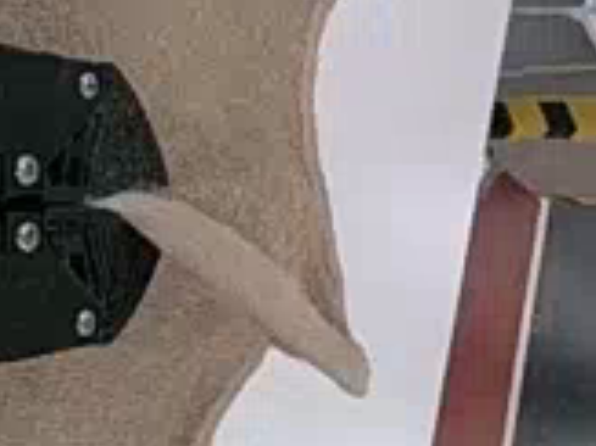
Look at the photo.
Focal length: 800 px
camera range to the surface at (484, 45):
20.3 in
the surface at (360, 444) z-depth:
17.0 in
depth reading for the surface at (411, 184):
17.8 in
distance from the surface at (411, 184) to the surface at (360, 444):
5.8 in
farther item, the surface at (550, 122) vs the surface at (557, 210):
the surface at (557, 210)
